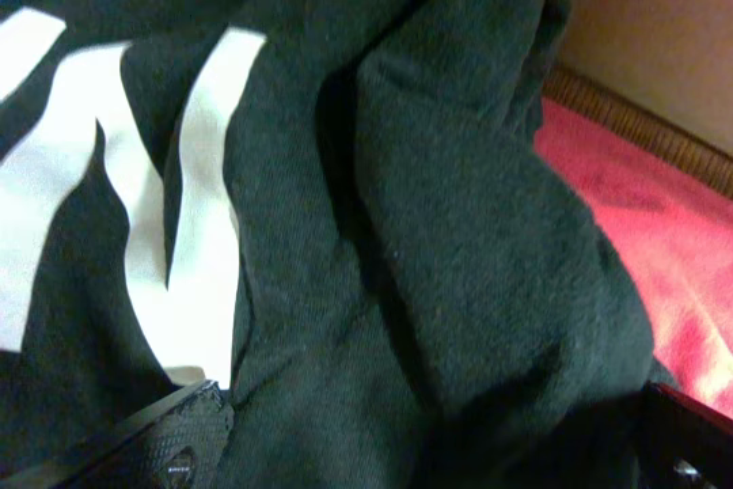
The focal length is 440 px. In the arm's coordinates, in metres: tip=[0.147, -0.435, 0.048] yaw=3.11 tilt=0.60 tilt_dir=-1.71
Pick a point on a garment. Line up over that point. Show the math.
Garment: pixel (315, 237)
Where the gripper would land: (429, 404)
Gap right in the image ≈ -0.025 m
Gap up in the image ≈ 0.035 m
Image right, in the arm's axes = (cos(yaw), sin(yaw)) = (cos(3.11), sin(3.11)) = (-1.000, 0.032)
Image up, in the arm's axes = (-sin(yaw), cos(yaw)) = (-0.032, -1.000)
Move = gap right × image right + gap up × image up = -0.025 × (-1.000, 0.032) + 0.035 × (-0.032, -1.000) = (0.024, -0.036) m
Target = tip + move = (0.147, -0.435) + (0.024, -0.036) = (0.171, -0.471) m
Length of the move = √(0.024² + (-0.036)²) = 0.043 m
Lined up to begin with (within 0.02 m)? 0.043 ≥ 0.02, so no
